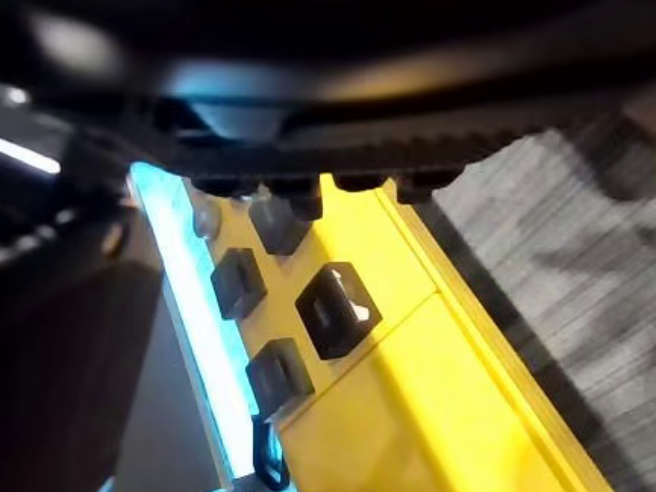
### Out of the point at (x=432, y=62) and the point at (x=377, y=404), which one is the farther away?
the point at (x=377, y=404)

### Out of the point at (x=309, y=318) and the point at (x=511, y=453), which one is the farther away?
the point at (x=309, y=318)

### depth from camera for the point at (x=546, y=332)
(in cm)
72.7 centimetres

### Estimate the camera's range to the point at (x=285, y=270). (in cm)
80.8 centimetres

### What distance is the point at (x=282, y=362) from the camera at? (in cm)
77.2 centimetres

